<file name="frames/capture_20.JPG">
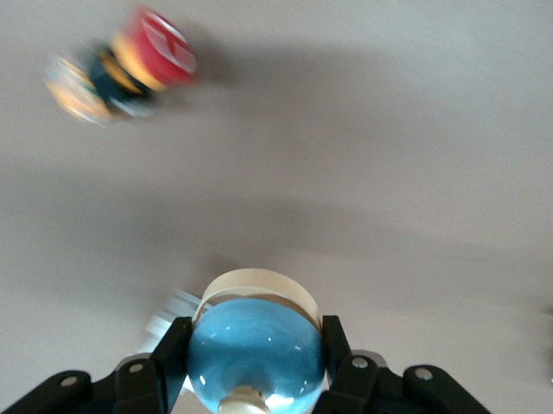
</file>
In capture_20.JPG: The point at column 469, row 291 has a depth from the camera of 0.229m.
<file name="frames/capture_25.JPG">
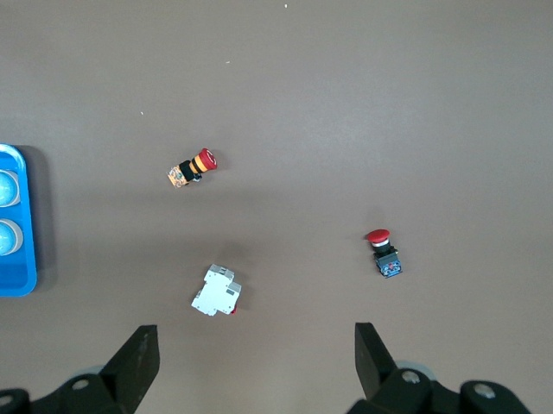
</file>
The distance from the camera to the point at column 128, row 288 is 0.605m.
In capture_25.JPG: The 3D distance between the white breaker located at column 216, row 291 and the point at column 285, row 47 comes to 0.419m.
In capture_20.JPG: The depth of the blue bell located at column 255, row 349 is 0.118m.
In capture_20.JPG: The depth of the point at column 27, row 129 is 0.246m.
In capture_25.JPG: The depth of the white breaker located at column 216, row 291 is 0.566m.
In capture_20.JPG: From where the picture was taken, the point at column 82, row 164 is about 0.249m away.
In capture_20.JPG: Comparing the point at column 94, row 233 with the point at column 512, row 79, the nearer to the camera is the point at column 512, row 79.
